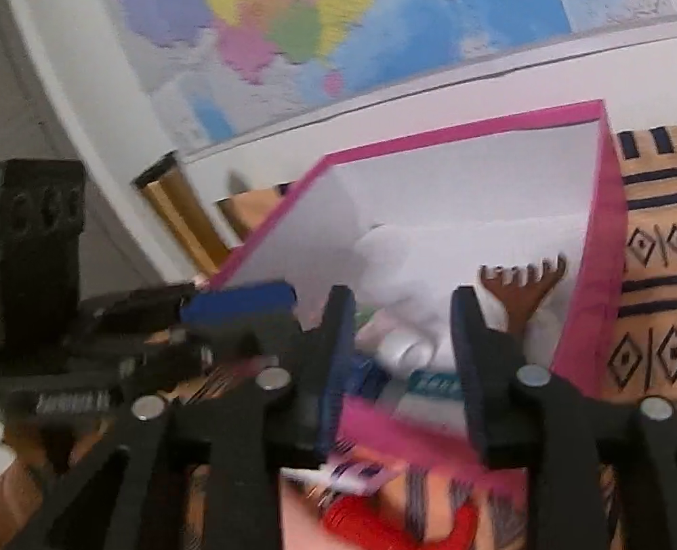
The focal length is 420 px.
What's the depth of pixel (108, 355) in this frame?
0.144 m.
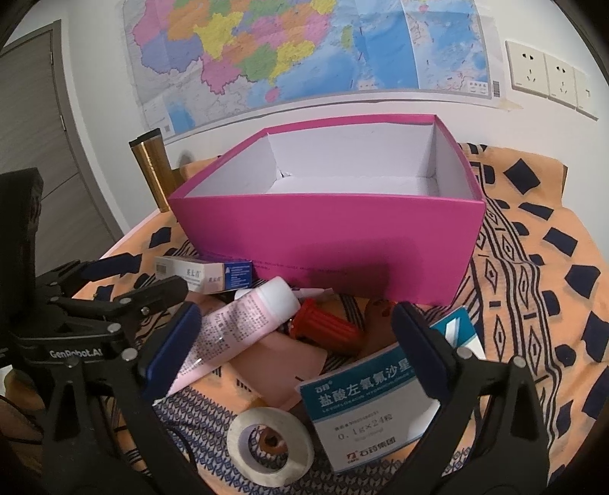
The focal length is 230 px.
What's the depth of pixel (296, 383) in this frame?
0.144 m.
